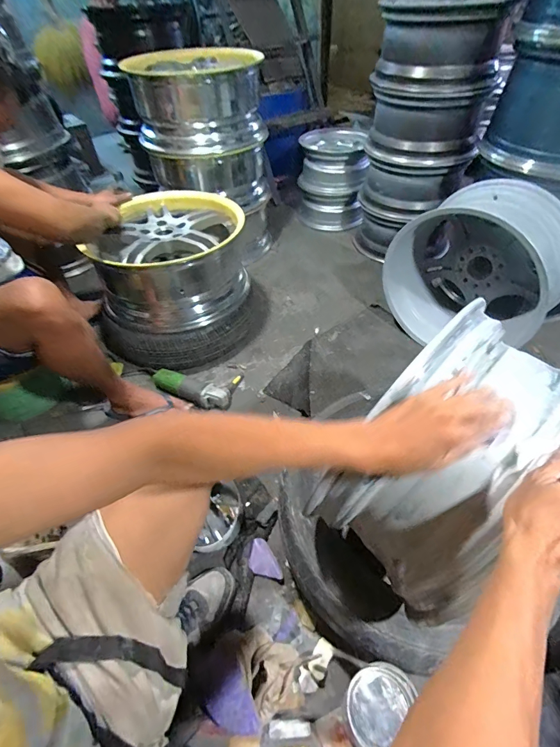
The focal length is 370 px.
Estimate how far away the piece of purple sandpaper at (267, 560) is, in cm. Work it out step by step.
Edges: (255, 538), (280, 582)
Actual span ~ 11.1 cm
Apparent span = sqrt((280 - 255)**2 + (582 - 538)**2) = 51 px
Distance from the camera = focal length * actual span / apparent span = 370 * 11.1 / 51 = 80.5 cm
